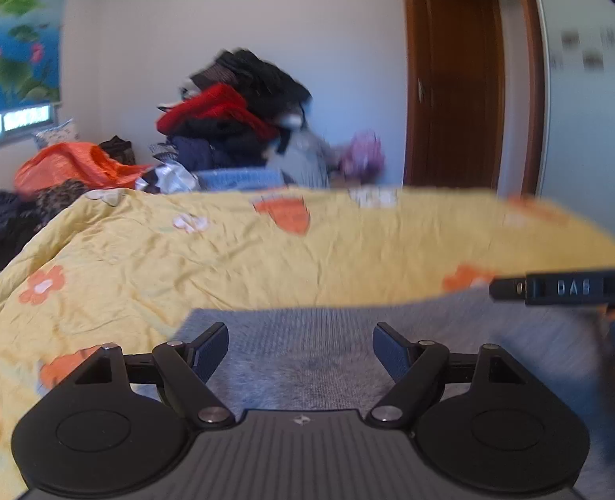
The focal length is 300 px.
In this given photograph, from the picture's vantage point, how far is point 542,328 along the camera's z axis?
225 millimetres

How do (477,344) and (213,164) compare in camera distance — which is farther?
(213,164)

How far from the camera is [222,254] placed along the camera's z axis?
37.1 cm

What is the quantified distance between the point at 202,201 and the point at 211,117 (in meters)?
1.086

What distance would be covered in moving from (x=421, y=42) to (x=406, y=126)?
729 millimetres

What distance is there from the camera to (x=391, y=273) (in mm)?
341

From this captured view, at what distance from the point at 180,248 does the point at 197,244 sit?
0.026 meters

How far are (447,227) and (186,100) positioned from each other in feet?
5.213

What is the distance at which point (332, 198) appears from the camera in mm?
551

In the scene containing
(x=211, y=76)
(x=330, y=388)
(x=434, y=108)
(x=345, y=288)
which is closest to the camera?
(x=330, y=388)

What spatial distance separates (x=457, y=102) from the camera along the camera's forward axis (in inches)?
78.06

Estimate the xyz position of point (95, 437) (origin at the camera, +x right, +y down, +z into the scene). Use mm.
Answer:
(-45, 39, 41)

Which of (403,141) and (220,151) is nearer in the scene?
(220,151)

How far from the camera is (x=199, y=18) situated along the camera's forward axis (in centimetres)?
172.4

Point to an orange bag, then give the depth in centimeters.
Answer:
[72, 163], 62.3 centimeters

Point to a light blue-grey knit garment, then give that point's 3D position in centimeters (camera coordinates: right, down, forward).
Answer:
(305,349), at (-0.1, 7.9, 23.1)

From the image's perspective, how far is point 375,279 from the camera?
33.0cm

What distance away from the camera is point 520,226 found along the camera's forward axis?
1.515 ft

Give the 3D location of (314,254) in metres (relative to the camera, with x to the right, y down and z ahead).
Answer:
(0.009, 0.006, 0.379)

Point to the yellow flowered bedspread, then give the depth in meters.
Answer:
(227,261), 0.358 meters
